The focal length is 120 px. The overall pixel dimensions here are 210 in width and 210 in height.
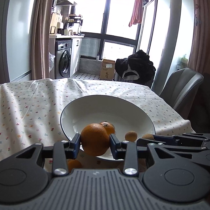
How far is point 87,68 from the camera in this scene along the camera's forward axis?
8.965ft

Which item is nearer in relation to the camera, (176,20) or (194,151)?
(194,151)

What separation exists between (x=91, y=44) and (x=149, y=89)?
2.474 metres

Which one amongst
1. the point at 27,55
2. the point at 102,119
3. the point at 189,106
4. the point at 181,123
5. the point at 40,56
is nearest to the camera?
the point at 102,119

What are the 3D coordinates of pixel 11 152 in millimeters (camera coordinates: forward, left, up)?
(162, 177, -90)

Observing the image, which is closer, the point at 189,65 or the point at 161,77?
the point at 189,65

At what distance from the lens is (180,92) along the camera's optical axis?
98.1 centimetres

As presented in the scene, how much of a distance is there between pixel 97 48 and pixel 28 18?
2.086m

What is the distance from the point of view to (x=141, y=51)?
1.176 meters

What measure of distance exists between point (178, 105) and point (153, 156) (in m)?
0.986

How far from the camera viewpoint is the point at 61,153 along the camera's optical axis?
2.96 inches

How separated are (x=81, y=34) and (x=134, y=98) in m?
2.536

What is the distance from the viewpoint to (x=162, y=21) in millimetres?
1228

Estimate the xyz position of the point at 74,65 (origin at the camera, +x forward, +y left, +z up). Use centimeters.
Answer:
(234.6, 61.8, 81.7)

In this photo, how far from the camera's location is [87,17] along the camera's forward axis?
222.5cm

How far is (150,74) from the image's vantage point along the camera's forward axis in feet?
3.818

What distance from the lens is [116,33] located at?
2.377 meters
